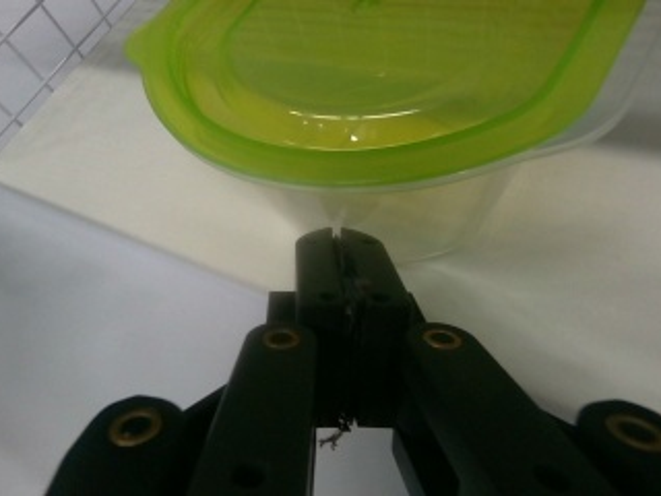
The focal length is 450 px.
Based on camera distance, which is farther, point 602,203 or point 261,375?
point 602,203

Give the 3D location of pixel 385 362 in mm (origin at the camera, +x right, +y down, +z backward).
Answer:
(9, 20, -80)

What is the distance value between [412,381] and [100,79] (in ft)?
0.717

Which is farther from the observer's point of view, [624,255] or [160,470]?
[624,255]

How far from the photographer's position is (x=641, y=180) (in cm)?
13.3

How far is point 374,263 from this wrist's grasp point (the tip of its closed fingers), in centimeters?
2.4

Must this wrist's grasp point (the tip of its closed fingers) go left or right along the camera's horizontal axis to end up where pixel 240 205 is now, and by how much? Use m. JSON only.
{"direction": "left", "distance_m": 0.031}

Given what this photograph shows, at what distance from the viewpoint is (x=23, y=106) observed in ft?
0.723

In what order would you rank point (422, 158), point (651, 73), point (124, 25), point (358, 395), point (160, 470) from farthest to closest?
point (124, 25) > point (651, 73) > point (422, 158) > point (358, 395) > point (160, 470)

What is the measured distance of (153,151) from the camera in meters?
0.180

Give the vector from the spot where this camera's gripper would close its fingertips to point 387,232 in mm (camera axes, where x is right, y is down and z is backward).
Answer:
(17, -11, -15)

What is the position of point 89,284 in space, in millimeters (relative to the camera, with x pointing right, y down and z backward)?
(-96, 14, -171)

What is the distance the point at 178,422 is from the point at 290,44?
0.174 m

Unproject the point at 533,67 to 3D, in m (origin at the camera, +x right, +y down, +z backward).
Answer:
(0.068, -0.061, -0.156)

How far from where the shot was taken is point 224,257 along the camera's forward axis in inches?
5.85

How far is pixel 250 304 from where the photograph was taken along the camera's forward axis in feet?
0.503

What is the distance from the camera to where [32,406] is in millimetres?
149

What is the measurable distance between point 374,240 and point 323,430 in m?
0.060

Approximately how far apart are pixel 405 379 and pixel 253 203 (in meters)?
0.098

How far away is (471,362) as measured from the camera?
70 mm

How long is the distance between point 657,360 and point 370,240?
0.073 metres

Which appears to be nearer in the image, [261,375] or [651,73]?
[261,375]

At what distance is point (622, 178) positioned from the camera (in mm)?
135

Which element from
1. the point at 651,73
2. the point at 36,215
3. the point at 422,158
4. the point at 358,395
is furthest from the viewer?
the point at 36,215

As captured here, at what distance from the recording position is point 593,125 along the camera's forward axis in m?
0.141

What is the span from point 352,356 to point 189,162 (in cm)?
12.2

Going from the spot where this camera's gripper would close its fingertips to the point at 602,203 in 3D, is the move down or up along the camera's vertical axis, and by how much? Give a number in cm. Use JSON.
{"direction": "up", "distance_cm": 1.9}
